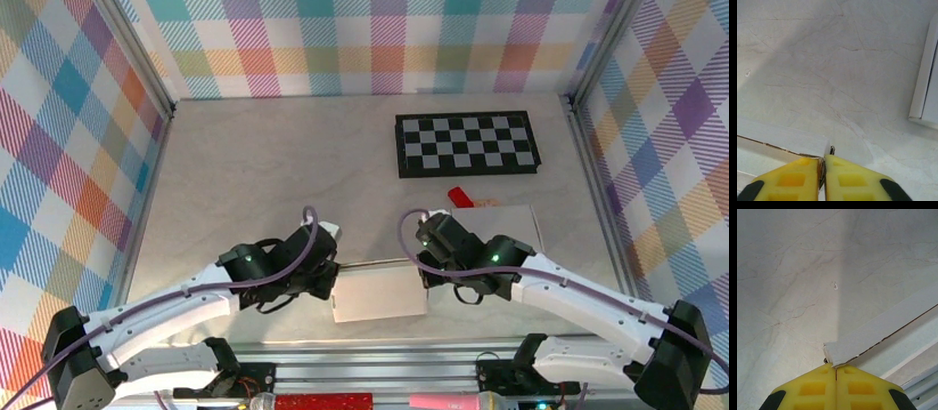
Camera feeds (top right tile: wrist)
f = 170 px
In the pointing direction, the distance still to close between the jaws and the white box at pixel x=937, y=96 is 9.0 centimeters.
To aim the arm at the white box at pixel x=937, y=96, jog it 12.5 centimeters to the right and 0.0 centimeters up.
